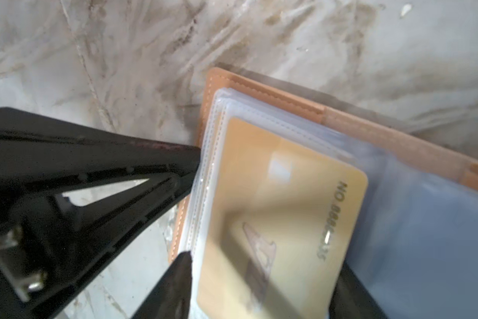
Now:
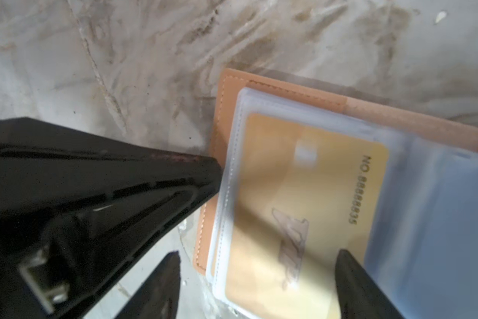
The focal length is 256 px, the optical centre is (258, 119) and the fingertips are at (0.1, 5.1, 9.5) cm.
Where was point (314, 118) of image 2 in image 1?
[291, 131]
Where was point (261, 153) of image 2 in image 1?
[237, 162]
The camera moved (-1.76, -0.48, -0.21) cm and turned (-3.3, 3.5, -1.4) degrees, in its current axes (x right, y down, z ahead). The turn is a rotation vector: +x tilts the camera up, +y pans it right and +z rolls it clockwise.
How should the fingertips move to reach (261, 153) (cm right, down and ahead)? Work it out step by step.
Same point in image 1: (237, 162)
Lens distortion: small
Without the rotation = (237, 162) rotated by (3.3, -3.5, 1.4) degrees = (221, 146)
Disparity in x = 221 - 261 = -40 px
Pixels from centre = 221 - 258 = -37 px
Depth = (focal length * move right - pixels from centre * move ahead) / disparity = (256 * (-1.76) - (-37) * (-0.21)) / (-40) = (-450.56 - 7.77) / (-40) = -458.33 / (-40) = 11.5 cm
Right of the camera = (x - centre x) * depth / focal length = (261 - 258) * 11.5 / 256 = 0.1 cm
Down from the camera = (y - centre y) * depth / focal length = (153 - 119) * 11.5 / 256 = 1.5 cm
From the fingertips = (right, down, depth) - fingertips = (0.1, 1.5, 11.5) - (0.1, 5.1, 9.5) = (0.0, -3.6, 2.0) cm
Is that point where the fingertips would close? no
